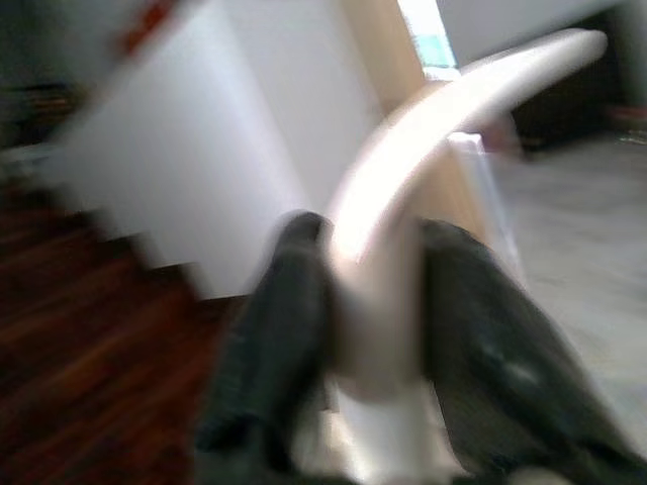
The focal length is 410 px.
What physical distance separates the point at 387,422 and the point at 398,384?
0.011 meters

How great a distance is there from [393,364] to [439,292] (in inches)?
0.74

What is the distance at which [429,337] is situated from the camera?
0.230 feet

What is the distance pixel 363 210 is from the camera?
0.066 metres

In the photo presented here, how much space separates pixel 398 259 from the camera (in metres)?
0.069

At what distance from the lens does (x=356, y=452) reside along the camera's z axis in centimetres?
9.1

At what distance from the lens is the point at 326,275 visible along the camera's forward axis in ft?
0.236

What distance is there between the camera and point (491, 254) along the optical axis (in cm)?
7.4

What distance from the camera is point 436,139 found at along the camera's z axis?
65 millimetres

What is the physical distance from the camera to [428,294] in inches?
2.81

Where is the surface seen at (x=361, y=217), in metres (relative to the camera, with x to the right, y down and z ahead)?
(0.006, -0.003, 0.066)

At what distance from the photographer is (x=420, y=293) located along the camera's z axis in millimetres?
73

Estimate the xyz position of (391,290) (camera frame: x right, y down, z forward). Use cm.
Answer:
(1.2, 0.9, 7.0)

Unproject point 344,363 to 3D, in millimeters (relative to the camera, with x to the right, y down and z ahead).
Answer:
(4, 25, 80)

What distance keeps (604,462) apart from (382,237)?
0.147ft
